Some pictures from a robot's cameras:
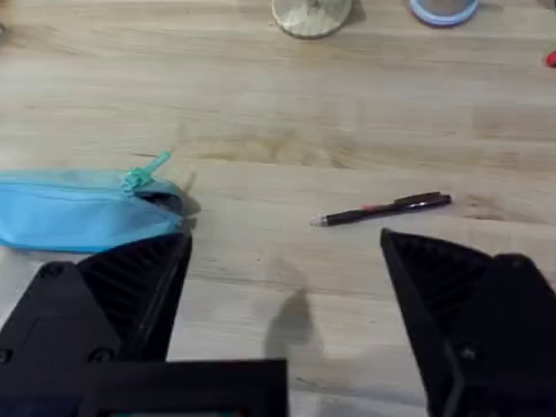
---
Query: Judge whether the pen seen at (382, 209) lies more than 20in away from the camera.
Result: no
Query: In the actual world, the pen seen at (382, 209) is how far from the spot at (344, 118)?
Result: approx. 4.6in
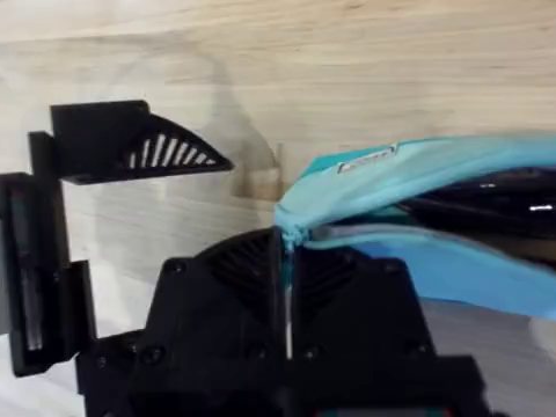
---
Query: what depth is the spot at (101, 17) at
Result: approx. 16.4in
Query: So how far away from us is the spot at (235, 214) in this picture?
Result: approx. 13.7in
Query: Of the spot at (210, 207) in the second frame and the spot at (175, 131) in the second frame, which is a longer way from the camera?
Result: the spot at (210, 207) in the second frame
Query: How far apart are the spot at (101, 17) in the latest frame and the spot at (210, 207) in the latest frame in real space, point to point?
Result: approx. 9.0in
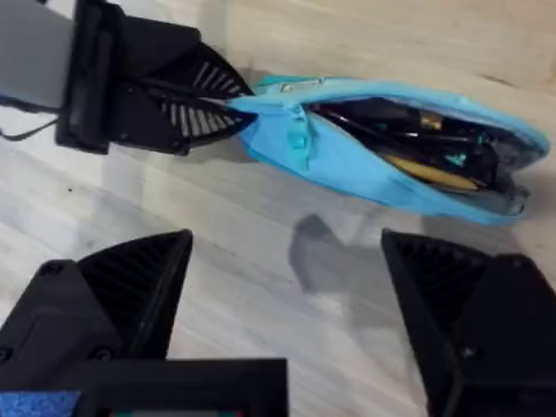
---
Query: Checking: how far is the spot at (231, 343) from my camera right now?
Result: approx. 16.6in
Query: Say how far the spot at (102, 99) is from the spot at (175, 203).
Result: approx. 7.0in
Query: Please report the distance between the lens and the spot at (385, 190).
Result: approx. 11.5in
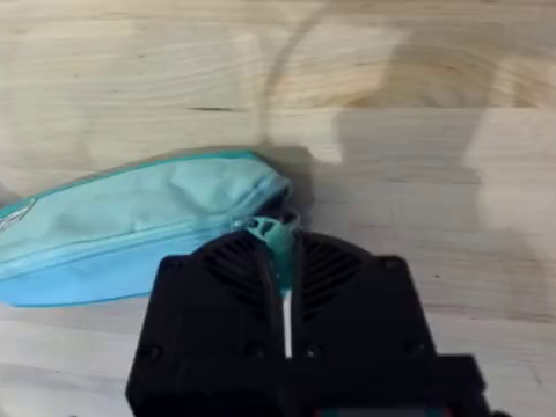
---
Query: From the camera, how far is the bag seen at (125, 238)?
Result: approx. 9.3in
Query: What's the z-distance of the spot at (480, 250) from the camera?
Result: approx. 10.7in
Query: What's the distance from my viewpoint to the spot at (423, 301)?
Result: approx. 11.4in
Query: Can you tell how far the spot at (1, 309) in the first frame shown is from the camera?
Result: approx. 17.8in
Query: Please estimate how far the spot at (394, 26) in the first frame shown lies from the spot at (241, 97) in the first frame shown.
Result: approx. 8.2in
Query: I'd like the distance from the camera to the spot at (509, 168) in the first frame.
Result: approx. 17.3in
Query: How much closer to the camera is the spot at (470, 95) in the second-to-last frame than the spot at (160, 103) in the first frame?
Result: 6.6in
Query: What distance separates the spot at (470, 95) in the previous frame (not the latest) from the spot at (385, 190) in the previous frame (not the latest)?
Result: approx. 5.2in
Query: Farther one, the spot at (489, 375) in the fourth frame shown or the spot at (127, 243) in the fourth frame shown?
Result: the spot at (489, 375) in the fourth frame shown
